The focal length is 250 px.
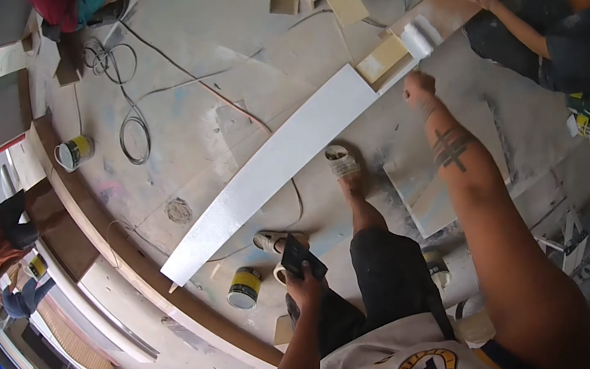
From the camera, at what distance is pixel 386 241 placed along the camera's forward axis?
2.013ft

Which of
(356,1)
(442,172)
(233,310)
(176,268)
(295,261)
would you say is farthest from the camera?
(233,310)

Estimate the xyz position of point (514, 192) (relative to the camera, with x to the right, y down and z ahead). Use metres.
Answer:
(1.206, 0.064, 1.018)

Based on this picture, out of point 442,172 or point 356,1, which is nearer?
point 442,172

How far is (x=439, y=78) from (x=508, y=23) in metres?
0.400

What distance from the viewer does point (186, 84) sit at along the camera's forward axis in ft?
3.257

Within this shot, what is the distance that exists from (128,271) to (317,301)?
138.3 centimetres

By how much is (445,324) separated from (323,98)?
690 mm

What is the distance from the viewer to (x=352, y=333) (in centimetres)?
52.9

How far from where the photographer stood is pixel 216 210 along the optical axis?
971 millimetres

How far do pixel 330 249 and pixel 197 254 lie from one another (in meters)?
0.643

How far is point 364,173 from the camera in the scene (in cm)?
106.2

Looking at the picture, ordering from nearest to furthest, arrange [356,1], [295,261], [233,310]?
1. [295,261]
2. [356,1]
3. [233,310]

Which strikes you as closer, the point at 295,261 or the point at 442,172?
the point at 442,172

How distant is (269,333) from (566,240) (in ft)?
6.978

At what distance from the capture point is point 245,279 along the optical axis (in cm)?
125.5

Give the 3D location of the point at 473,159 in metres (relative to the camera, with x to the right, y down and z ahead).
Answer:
(0.263, -0.035, 0.308)

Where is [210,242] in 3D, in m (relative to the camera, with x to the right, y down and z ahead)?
(-0.370, 0.249, 1.036)

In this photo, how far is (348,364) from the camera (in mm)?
423

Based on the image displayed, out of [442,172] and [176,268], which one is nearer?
[442,172]

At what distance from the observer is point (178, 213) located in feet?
4.115

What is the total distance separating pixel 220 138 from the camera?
3.492 feet

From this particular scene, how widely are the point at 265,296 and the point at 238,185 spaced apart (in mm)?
926
